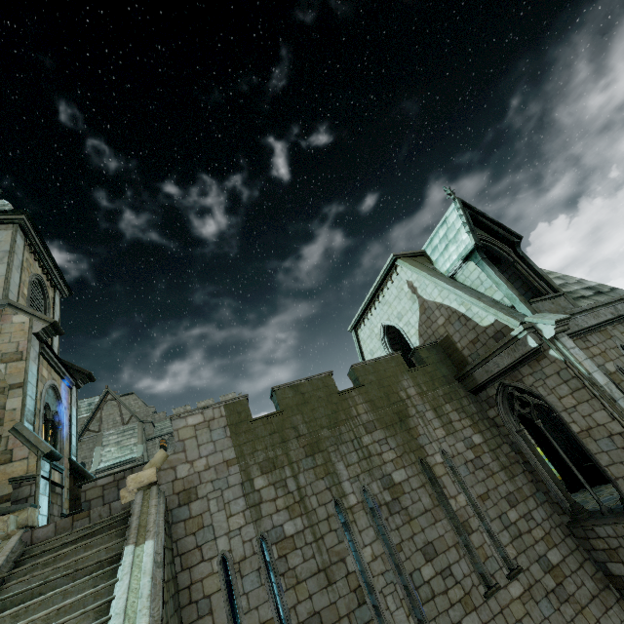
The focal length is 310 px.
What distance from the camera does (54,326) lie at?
11.6m

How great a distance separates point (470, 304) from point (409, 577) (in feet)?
28.9

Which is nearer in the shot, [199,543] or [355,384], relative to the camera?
[199,543]

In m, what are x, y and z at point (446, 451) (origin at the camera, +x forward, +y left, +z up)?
(10.70, -4.60, -4.80)

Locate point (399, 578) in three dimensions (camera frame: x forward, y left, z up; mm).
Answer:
(8258, -2310, -7058)

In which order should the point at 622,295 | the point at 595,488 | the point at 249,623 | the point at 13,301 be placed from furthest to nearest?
the point at 595,488 > the point at 622,295 > the point at 13,301 > the point at 249,623

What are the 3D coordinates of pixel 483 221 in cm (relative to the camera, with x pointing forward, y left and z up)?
(1329, -729, 384)

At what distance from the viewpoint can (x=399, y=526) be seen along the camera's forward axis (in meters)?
8.97

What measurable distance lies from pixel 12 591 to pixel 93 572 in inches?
54.6

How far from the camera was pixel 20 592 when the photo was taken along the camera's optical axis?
5.55 meters

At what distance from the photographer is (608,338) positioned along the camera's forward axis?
36.4 ft

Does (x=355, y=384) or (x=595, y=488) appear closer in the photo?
(x=355, y=384)

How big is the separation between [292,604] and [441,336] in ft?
34.0

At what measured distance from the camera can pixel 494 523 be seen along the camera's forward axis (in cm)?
966

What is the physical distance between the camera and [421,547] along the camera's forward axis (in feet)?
28.8

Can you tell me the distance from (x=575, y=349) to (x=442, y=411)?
4.61m

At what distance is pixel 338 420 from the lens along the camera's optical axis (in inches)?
412

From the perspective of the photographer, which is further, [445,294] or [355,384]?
[445,294]

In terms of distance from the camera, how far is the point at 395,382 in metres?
11.9

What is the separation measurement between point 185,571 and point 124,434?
1424 inches

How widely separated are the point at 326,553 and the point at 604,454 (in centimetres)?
828

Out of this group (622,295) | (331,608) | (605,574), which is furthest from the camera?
(622,295)

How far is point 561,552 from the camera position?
9.59m
